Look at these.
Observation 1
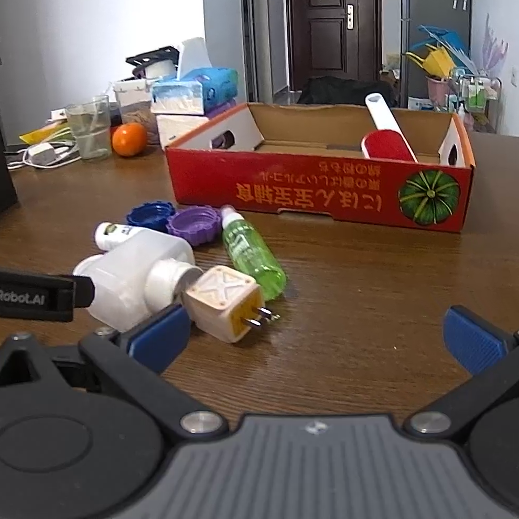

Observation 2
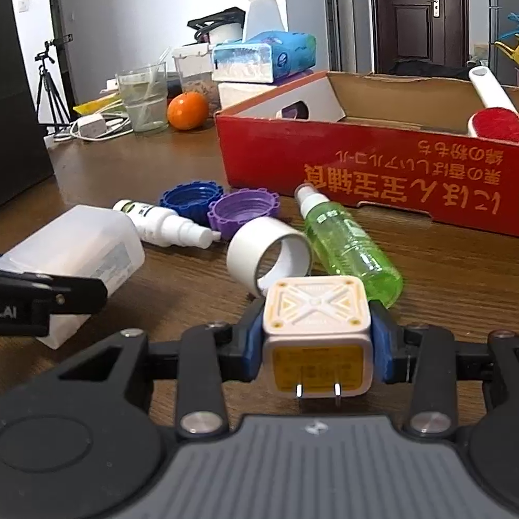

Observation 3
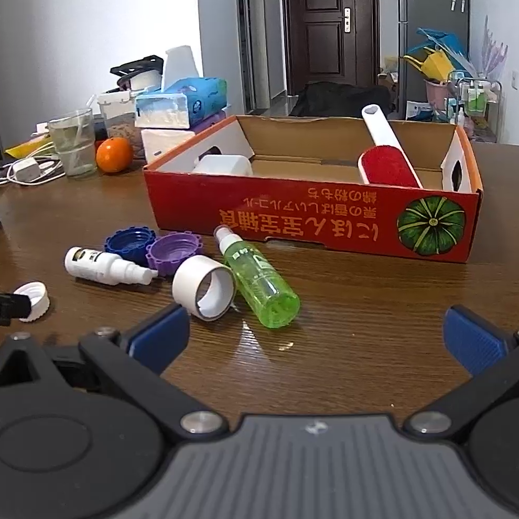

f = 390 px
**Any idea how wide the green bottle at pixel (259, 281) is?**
Approximately 3.2 centimetres

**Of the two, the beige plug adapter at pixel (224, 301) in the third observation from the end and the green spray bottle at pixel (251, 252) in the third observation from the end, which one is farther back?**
The green spray bottle

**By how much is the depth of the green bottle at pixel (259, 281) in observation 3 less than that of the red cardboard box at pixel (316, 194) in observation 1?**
11.0 centimetres

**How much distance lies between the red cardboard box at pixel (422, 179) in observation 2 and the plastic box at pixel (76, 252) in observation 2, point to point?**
Approximately 22.5 centimetres

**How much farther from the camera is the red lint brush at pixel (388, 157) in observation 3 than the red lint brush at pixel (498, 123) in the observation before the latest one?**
9.9 centimetres

